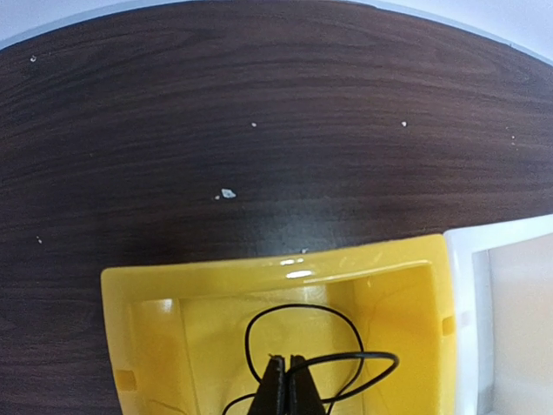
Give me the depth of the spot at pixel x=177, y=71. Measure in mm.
182 millimeters
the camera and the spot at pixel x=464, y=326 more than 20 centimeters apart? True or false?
false
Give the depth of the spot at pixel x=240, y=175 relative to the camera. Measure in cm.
17 centimeters
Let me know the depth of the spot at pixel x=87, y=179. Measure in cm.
16 centimeters
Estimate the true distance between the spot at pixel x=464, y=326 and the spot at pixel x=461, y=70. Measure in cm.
26 centimeters
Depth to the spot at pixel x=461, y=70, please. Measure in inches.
9 inches
